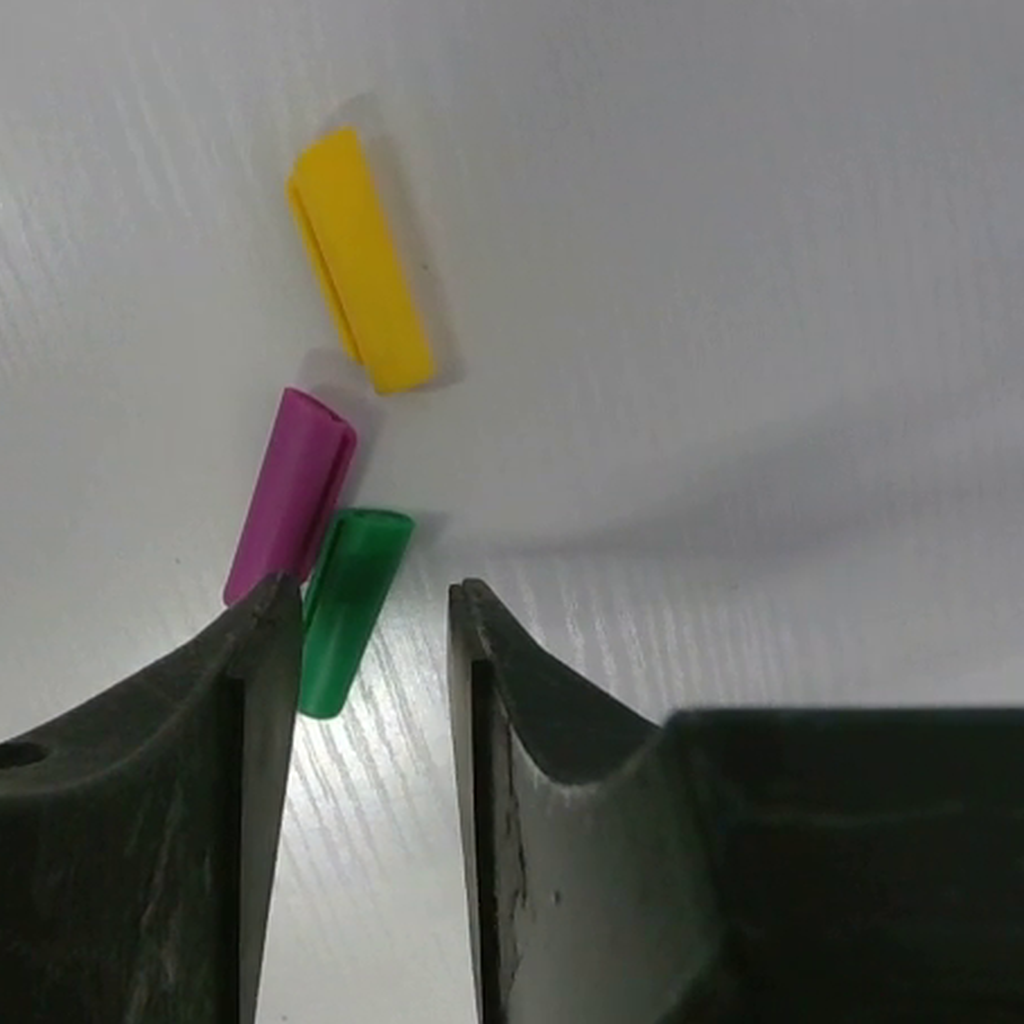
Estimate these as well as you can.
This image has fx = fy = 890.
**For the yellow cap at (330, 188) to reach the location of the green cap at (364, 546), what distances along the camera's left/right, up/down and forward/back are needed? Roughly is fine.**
right: 4 mm, down: 57 mm and forward: 17 mm

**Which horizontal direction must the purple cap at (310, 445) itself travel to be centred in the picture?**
right

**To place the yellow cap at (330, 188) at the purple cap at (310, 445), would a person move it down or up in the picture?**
down

